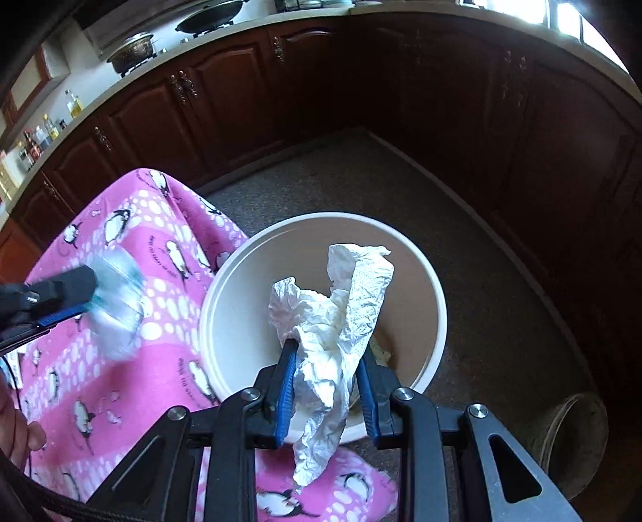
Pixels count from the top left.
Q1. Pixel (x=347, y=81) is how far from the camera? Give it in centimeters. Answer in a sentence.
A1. Pixel (x=347, y=81) has a depth from the camera of 93.8 cm.

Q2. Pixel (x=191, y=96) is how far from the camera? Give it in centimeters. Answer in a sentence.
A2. Pixel (x=191, y=96) has a depth from the camera of 70.3 cm.

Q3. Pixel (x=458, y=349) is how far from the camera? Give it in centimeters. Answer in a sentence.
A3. Pixel (x=458, y=349) has a depth from the camera of 62.2 cm.

